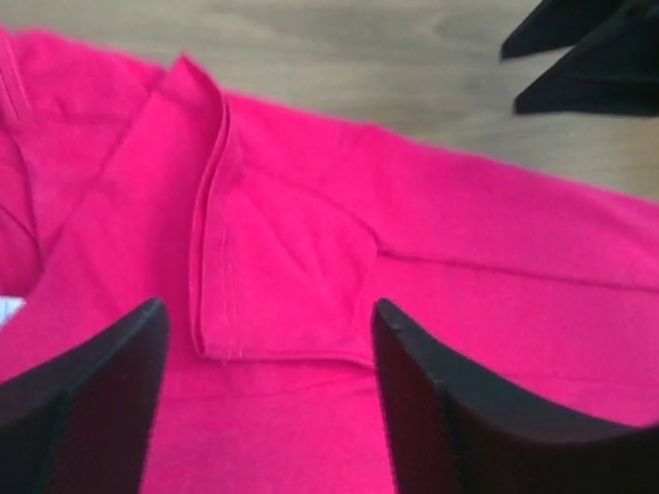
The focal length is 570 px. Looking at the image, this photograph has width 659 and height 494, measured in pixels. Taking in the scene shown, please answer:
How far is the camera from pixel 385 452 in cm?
32.3

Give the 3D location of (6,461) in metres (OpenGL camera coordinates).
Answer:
(-0.038, -0.025, -0.063)

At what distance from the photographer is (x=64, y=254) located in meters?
0.262

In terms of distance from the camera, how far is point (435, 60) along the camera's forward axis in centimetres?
43.0

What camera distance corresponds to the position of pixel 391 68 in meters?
0.405

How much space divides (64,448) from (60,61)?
0.843 feet

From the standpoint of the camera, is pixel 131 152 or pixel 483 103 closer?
pixel 131 152

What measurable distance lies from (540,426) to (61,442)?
0.211ft

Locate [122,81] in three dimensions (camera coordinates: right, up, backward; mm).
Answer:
(-111, 88, -295)

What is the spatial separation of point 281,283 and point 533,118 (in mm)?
282

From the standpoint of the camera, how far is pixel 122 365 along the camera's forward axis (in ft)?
0.346

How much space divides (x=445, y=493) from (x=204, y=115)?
0.875 feet

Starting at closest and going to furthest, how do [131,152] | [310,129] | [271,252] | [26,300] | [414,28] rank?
1. [26,300]
2. [131,152]
3. [271,252]
4. [310,129]
5. [414,28]

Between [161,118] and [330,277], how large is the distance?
5.13 inches

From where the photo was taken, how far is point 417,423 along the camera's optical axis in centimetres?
9.6

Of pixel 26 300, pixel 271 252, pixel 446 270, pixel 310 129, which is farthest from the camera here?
pixel 446 270

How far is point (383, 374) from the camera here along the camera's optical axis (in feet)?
0.431

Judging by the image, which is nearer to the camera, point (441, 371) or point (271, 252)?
point (441, 371)

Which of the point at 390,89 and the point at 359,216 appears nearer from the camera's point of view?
the point at 359,216

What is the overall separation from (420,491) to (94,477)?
0.178 ft

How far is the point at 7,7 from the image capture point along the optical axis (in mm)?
278

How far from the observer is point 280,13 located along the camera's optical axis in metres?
0.365

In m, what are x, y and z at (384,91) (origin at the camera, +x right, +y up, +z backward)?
(0.038, 0.108, -0.396)
